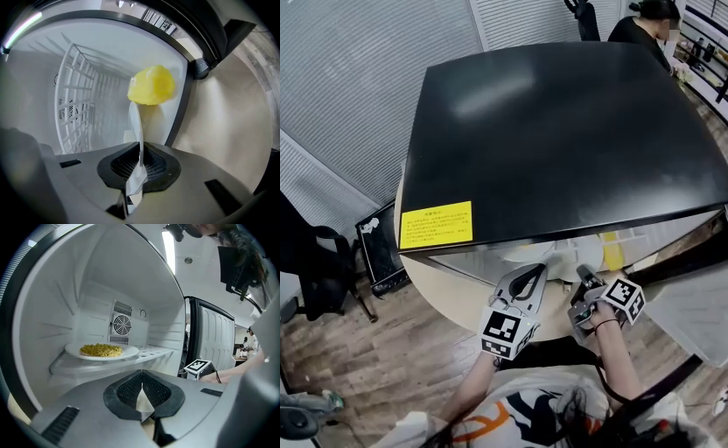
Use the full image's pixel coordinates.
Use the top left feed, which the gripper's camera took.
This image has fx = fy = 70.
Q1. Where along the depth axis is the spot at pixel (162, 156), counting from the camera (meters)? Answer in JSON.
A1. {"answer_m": 0.063}

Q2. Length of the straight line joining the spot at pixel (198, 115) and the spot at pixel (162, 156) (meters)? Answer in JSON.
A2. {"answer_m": 0.089}

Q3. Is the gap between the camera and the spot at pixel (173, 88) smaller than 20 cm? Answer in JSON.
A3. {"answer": true}

